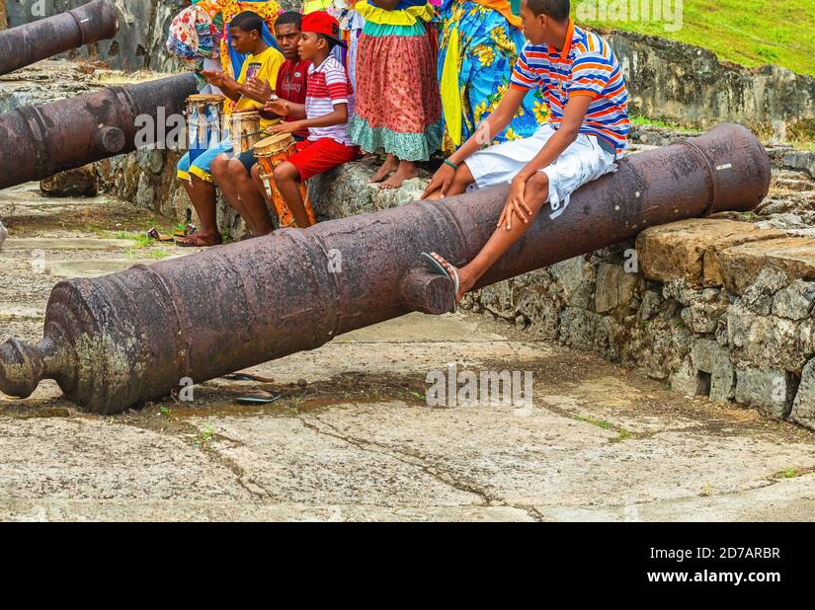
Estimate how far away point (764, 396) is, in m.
4.676
